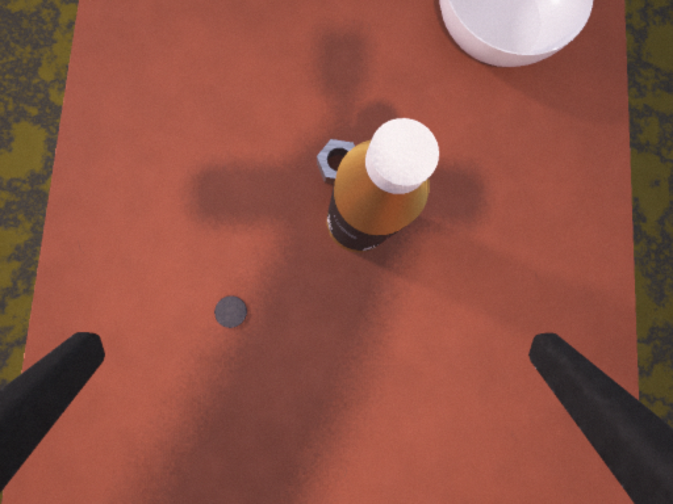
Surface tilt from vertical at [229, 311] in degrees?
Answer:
90
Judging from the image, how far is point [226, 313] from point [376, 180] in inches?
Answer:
7.3
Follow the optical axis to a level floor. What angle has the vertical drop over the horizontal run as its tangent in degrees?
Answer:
82
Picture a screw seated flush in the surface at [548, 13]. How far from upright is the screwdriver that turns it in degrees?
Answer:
46
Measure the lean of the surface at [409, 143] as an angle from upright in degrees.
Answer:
90
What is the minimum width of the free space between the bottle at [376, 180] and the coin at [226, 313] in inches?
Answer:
3.5
